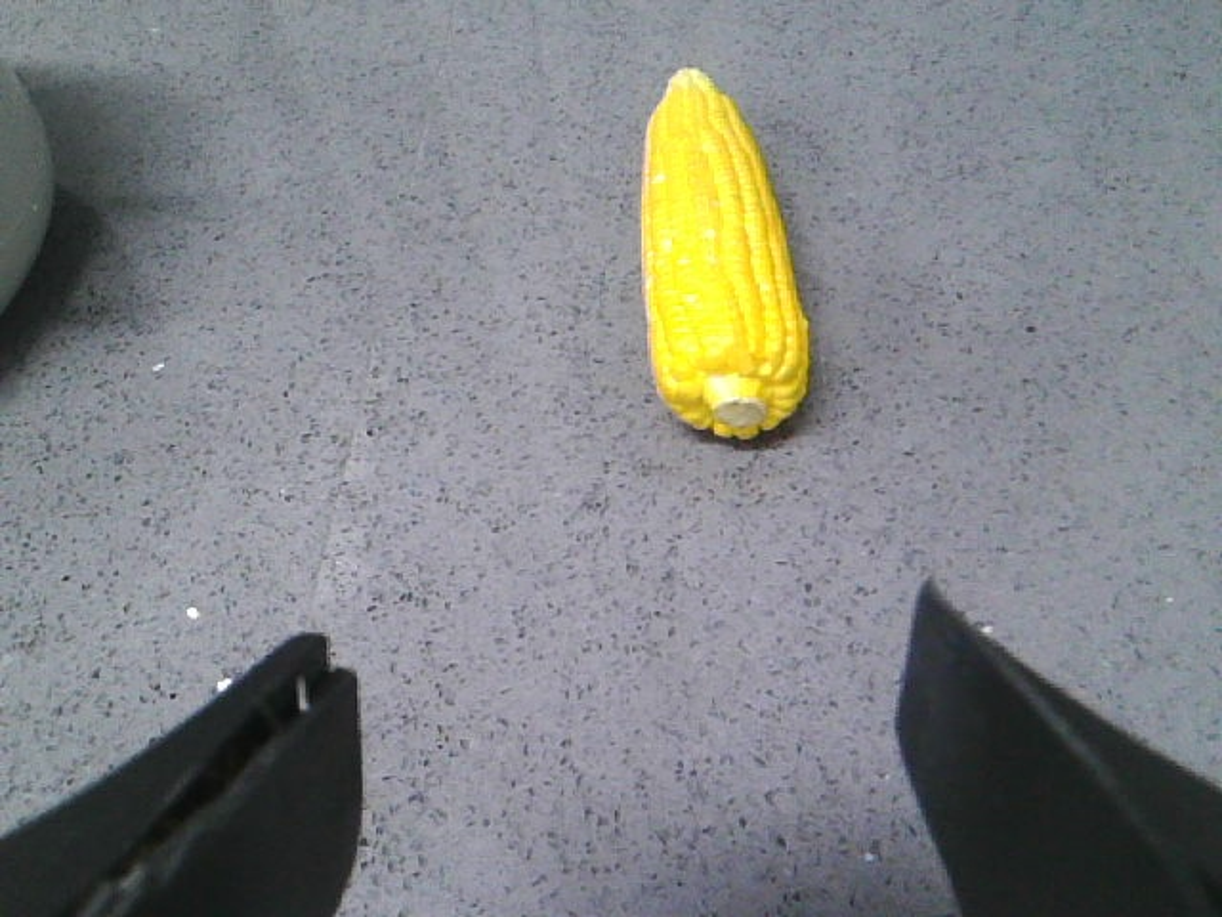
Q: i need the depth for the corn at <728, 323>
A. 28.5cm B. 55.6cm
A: A. 28.5cm
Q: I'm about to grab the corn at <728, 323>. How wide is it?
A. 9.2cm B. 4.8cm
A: B. 4.8cm
